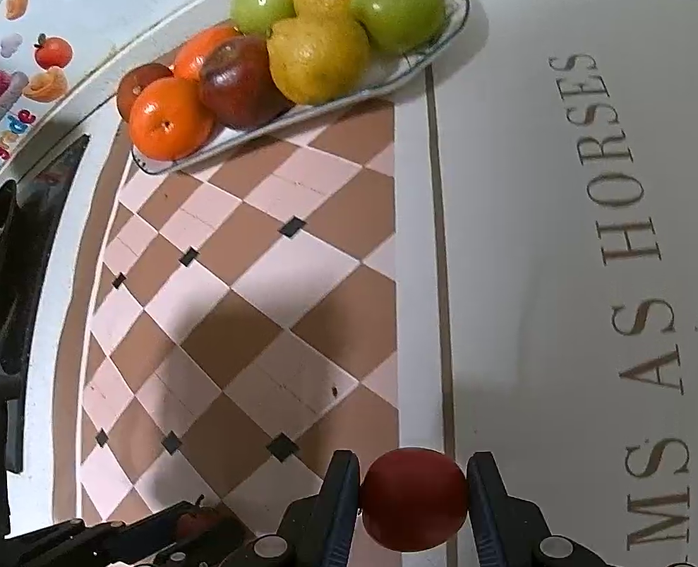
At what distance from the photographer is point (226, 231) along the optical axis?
27.4 cm

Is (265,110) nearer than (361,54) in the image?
No

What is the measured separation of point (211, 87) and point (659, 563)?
34.1cm

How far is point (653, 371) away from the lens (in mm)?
145

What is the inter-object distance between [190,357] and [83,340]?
14.3 centimetres

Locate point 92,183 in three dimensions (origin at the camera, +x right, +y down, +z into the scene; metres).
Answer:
(-0.279, -0.117, 0.408)

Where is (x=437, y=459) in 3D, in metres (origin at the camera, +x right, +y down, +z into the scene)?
(0.024, 0.048, 0.111)

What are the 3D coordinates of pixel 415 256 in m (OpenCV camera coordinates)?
(0.032, -0.013, 0.210)

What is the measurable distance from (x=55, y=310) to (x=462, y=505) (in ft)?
1.361

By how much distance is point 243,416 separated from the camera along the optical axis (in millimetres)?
221

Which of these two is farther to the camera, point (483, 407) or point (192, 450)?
point (192, 450)

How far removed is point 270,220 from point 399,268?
92mm

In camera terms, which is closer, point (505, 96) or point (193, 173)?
point (505, 96)

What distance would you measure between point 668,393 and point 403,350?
119mm

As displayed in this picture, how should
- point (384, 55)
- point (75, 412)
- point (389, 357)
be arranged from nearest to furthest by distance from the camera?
1. point (389, 357)
2. point (384, 55)
3. point (75, 412)

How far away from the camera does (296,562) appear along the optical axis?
0.069m

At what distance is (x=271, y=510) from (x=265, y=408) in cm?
5.2

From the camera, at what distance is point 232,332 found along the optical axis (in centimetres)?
24.3

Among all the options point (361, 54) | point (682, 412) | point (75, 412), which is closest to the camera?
point (682, 412)

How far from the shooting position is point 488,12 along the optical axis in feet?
0.844

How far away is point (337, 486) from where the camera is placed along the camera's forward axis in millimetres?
94

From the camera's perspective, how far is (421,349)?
0.630 ft

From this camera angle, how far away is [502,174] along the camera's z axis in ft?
0.675
